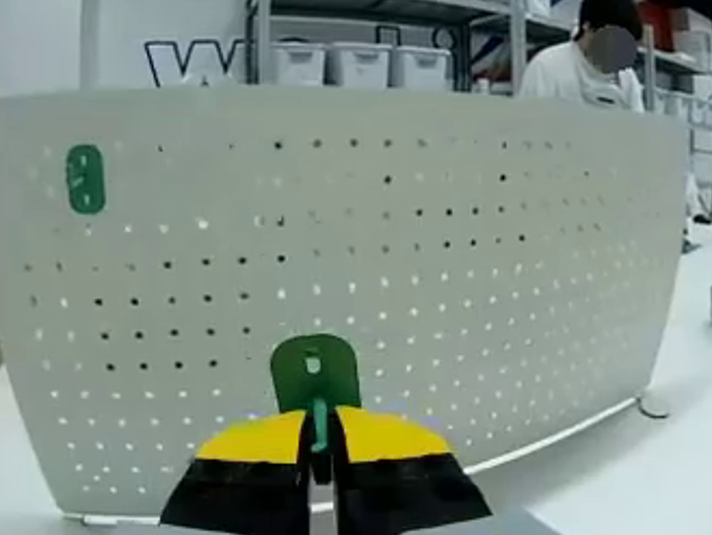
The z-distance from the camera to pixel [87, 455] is thirty-one centimetres.
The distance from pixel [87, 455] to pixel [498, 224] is thirty-nine centimetres.
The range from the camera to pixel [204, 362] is thirty-two centimetres.
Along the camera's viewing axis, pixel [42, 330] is twenty-seven centimetres out.
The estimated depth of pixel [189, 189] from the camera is twenty-eight centimetres.
